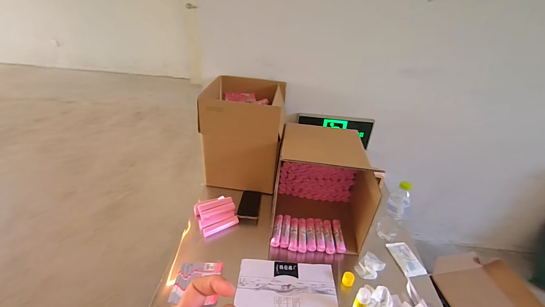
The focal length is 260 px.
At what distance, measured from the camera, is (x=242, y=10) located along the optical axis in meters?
1.23

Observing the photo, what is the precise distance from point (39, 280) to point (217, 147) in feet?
4.00

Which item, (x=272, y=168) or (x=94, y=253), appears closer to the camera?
(x=272, y=168)

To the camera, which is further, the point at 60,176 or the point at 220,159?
the point at 60,176

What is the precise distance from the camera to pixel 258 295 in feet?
2.37

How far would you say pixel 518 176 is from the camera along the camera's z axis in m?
1.51

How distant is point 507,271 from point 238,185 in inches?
55.04

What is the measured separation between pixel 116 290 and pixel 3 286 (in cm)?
63.8

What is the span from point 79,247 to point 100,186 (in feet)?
1.62

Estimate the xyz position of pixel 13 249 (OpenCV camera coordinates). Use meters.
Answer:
(-1.398, 0.518, 1.397)

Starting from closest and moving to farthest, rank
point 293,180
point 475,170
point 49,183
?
point 293,180 → point 475,170 → point 49,183

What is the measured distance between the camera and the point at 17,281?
1.29 meters

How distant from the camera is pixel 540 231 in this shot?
1.52 m

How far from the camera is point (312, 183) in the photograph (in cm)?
105.2

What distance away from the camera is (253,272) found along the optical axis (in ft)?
2.58

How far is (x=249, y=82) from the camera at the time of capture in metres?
1.13

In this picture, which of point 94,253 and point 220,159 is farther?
point 94,253

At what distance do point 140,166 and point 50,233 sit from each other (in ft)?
2.48

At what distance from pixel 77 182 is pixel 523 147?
9.334 ft

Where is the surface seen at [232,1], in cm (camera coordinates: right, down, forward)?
(-18.7, -70.5, 120.7)

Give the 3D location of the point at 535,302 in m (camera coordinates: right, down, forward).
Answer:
(1.175, 0.665, 1.158)

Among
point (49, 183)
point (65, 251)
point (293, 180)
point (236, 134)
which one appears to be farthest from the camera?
point (49, 183)

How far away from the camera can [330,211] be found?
1.10 metres
